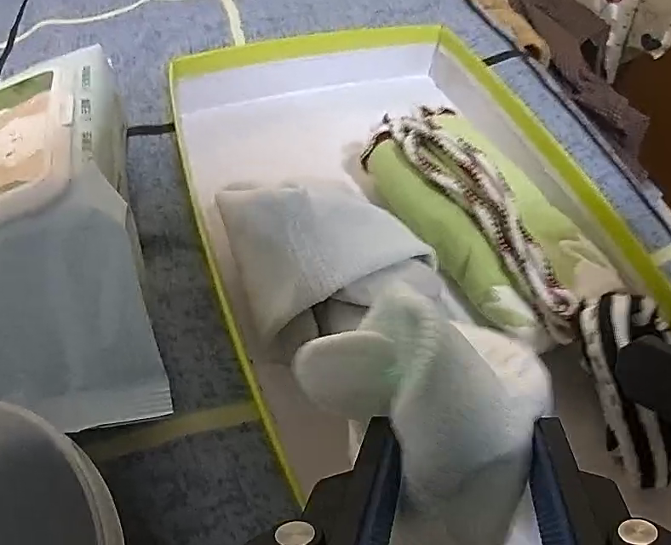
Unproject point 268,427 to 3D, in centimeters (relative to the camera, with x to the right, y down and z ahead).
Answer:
(-1.9, 4.2, 13.8)

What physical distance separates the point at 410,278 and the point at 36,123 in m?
0.14

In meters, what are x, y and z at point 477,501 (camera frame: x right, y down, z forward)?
(0.029, 0.049, 0.102)

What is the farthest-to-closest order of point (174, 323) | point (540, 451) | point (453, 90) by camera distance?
1. point (453, 90)
2. point (174, 323)
3. point (540, 451)

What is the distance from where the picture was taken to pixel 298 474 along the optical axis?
15.8 centimetres

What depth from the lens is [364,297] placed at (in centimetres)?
15.9

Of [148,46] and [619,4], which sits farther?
[619,4]

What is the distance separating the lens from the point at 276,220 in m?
0.16

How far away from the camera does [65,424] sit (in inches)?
5.22

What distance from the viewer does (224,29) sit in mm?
309

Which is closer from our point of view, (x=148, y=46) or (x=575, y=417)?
(x=575, y=417)

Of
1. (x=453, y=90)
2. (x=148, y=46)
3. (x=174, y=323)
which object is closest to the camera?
(x=174, y=323)

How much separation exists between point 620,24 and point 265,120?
0.79m

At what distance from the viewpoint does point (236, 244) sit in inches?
6.82

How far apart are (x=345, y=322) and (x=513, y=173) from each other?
0.10m

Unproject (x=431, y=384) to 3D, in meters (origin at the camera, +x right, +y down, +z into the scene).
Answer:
(0.019, 0.022, 0.101)

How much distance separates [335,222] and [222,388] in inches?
2.74

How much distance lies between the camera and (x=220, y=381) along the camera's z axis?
0.585 ft

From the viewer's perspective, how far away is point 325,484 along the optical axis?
9.5 cm

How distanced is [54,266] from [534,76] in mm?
276

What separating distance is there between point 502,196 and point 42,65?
196mm

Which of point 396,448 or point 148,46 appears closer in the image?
point 396,448

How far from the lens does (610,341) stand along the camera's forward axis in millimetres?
142
